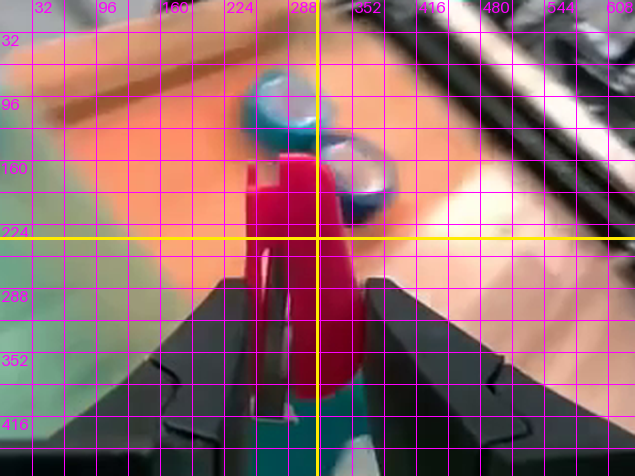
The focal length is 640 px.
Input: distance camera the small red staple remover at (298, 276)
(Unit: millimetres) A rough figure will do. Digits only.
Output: 100
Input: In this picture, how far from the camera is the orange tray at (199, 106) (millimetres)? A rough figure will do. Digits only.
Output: 428
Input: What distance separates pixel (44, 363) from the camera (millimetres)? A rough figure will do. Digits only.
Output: 283
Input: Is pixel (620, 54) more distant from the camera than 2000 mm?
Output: Yes.
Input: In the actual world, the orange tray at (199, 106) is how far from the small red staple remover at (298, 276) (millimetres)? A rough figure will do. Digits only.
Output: 350
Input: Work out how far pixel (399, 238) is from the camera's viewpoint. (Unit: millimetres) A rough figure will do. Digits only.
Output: 454
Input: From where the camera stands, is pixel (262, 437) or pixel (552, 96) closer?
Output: pixel (262, 437)
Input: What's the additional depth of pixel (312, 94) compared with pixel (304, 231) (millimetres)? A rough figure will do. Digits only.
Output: 354
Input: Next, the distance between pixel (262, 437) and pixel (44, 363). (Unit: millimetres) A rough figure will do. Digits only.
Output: 110
